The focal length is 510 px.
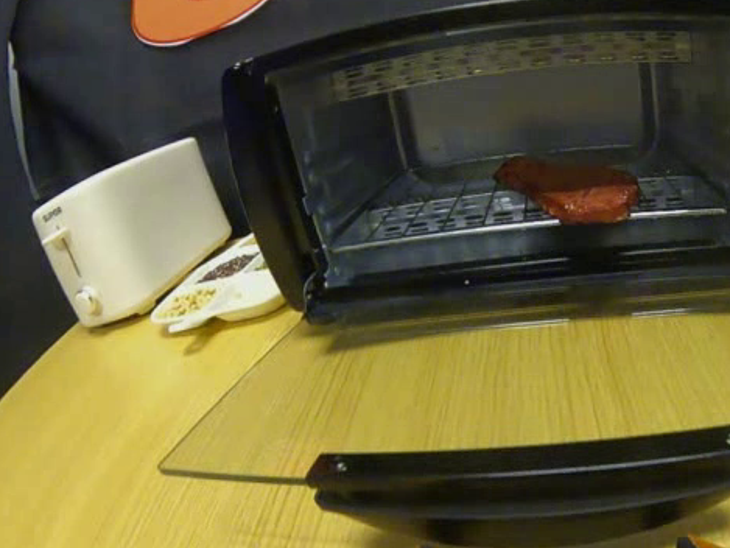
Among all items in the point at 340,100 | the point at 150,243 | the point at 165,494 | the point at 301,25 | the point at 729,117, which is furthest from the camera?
the point at 301,25

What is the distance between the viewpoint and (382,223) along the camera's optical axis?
342 millimetres

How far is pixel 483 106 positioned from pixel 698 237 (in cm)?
32.0

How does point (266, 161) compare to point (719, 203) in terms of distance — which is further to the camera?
point (266, 161)

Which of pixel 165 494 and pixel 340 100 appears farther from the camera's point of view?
pixel 340 100

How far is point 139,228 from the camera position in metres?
0.474

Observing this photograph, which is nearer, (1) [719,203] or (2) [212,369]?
(1) [719,203]

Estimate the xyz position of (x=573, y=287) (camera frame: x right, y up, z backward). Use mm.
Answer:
(110, -7, -246)

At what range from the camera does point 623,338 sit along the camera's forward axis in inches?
8.88

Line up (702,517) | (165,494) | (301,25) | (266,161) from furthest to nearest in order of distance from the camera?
(301,25)
(266,161)
(165,494)
(702,517)

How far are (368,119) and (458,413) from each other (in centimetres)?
27.9

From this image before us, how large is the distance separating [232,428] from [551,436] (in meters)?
0.174

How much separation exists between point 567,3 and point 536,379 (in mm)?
206

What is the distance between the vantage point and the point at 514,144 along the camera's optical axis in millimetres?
477

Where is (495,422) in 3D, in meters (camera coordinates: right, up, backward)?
(0.055, -0.073, -0.200)

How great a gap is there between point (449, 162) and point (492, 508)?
0.403m

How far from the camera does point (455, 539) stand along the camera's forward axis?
0.416 feet

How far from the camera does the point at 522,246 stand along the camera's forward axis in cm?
26.1

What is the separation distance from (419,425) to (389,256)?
0.391 ft

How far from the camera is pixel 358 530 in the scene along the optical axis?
0.554 ft

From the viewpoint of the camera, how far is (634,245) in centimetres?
23.6

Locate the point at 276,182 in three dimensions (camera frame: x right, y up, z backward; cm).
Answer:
(-5.4, 5.9, -28.4)

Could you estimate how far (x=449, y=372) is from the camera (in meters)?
0.246
